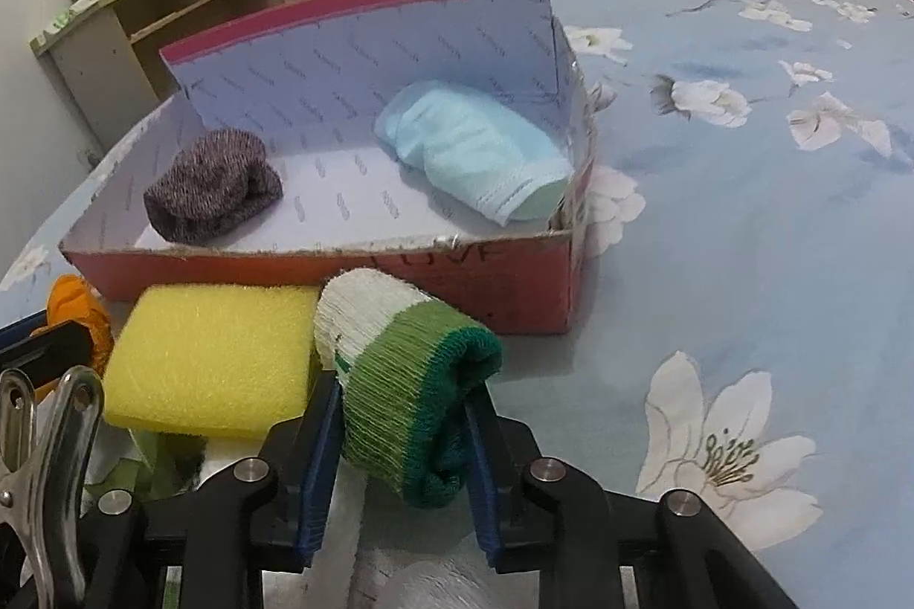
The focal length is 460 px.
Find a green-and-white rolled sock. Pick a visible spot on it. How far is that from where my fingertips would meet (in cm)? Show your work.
Where the fingertips would meet: pixel (406, 393), depth ≈ 12.9 cm
Green-and-white rolled sock: pixel (407, 385), depth ≈ 9.6 cm
Ahead = object depth − fingertip depth = 9.6 − 12.9 = -3.3 cm
Right of the fingertips ≈ 0.0 cm
Down from the fingertips ≈ -1.1 cm
Total distance = √(ahead² + right² + down²) = √((-3.3)² + 0.0² + (-1.1)²) = 3.5 cm
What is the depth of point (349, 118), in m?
0.303
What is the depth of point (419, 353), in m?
0.099
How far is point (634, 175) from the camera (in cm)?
19.6
